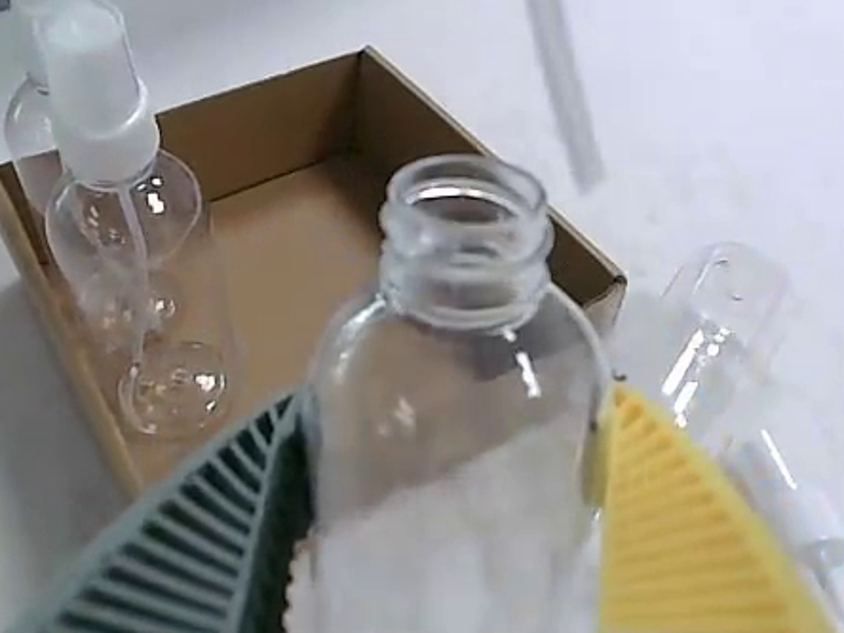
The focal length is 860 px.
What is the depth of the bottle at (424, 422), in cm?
11.5
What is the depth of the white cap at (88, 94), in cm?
22.2
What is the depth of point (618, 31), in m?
0.525
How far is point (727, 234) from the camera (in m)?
0.400
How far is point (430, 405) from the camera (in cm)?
10.9
